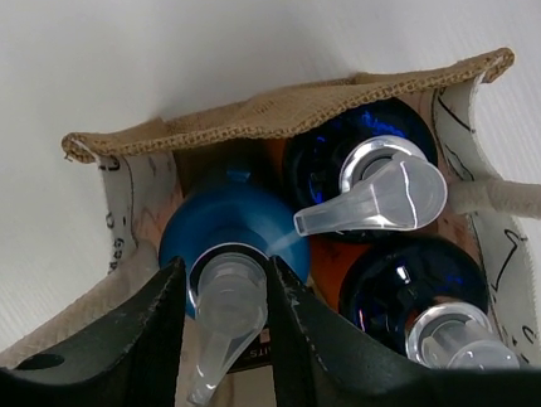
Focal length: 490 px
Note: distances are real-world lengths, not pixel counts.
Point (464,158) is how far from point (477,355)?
6.4 cm
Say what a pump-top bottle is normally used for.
Dispensing liquid, such as soap or lotion
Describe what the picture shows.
A black gripper reaches down to the clear pump of a blue bottle in a fabric bag that also holds two dark blue pump bottles, on a white surface.
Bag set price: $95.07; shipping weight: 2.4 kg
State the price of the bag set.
$95.07
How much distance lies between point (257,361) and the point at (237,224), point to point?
7.2 cm
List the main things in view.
Three pump bottles, a fabric bag, black gripper fingers, a white surface
